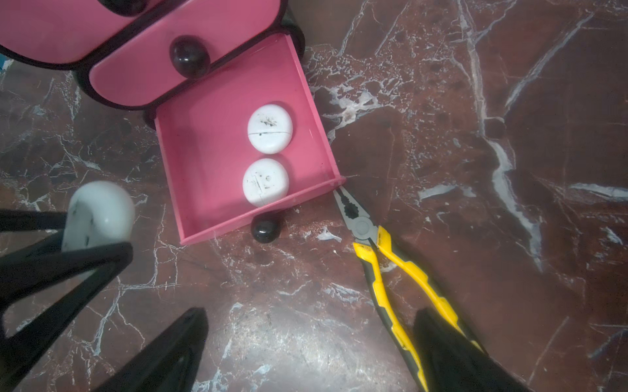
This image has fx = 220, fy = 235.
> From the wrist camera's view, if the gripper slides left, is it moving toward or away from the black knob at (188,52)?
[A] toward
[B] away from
[A]
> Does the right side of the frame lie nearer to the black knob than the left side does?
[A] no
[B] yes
[A]
